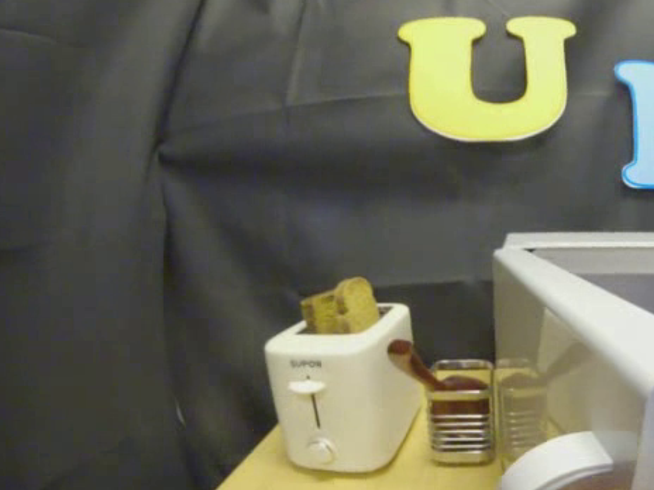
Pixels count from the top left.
Query: How far is it from the point at x=395, y=73 over to the point at x=298, y=410 (mm)? Digits only.
Result: 696
Query: Compare the point at x=331, y=189 with the point at x=298, y=410: which one is closer to the camera?
Result: point at x=298, y=410
Query: As seen in the photo, which lies farther from the camera: the point at x=136, y=399 or the point at x=468, y=383?
Result: point at x=136, y=399
Query: How far is the point at x=415, y=207 from where the picture was taken (mm)? Digits only.
Result: 803
Query: Is the gap between the camera and the point at x=286, y=42 smaller than 2000 millimeters? (yes/no)
Result: Yes
